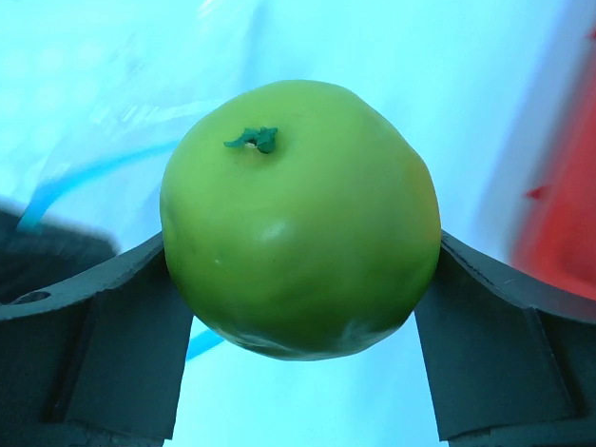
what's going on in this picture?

a gripper with two dark jaws is holding a round, shiny green fruit that looks like a tomato or apple over a blurry pale blue background.

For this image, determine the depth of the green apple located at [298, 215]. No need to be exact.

The camera is 89 millimetres from the green apple located at [298, 215].

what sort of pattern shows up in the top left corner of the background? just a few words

faint grid of pale spots

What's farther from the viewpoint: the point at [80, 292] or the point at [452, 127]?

Farther: the point at [452, 127]

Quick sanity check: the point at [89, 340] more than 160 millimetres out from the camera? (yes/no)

No.

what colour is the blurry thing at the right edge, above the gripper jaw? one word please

red

